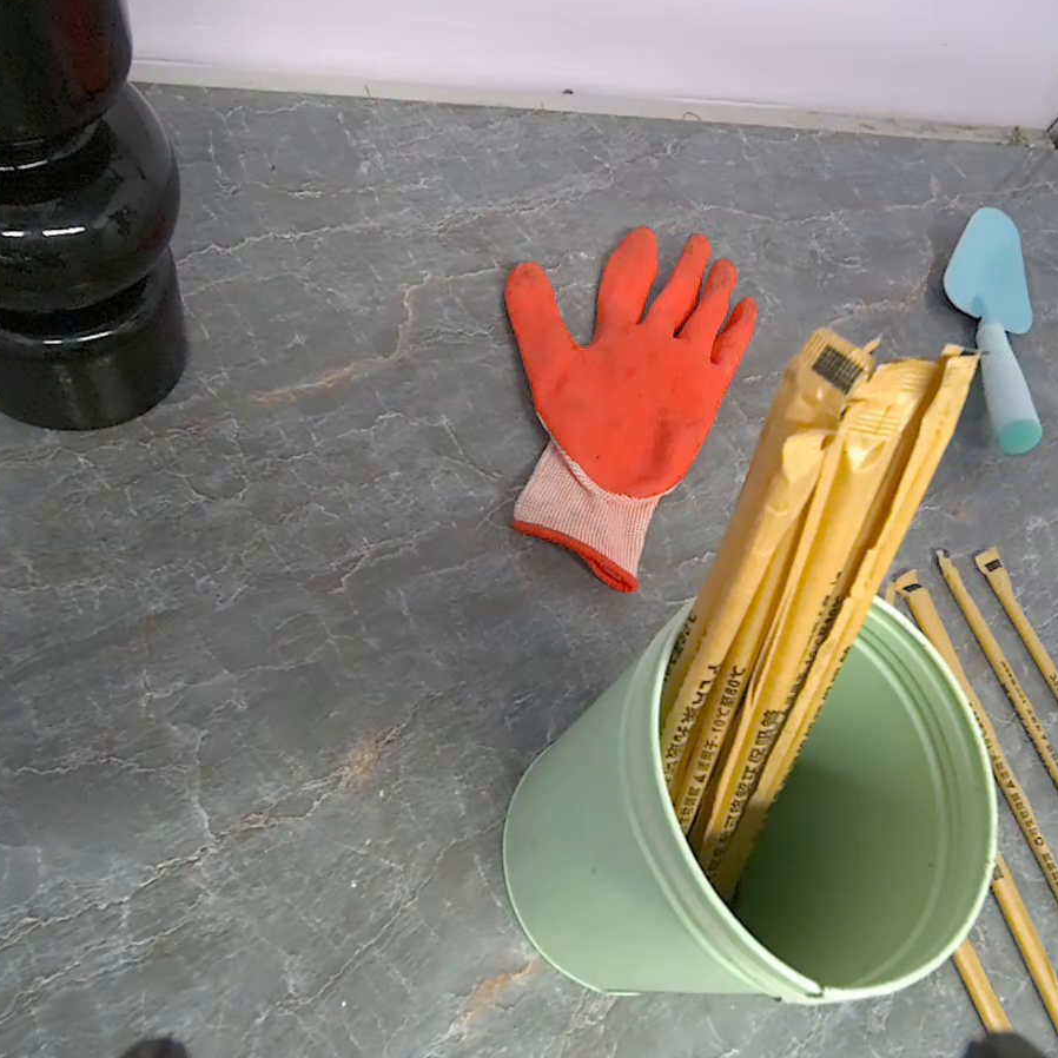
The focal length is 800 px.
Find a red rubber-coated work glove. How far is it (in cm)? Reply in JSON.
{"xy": [626, 395], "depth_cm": 42.4}
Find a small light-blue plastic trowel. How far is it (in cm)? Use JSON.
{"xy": [987, 292], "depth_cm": 55.7}
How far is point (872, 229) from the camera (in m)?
0.56
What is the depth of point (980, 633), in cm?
45.1
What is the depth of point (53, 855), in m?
0.28
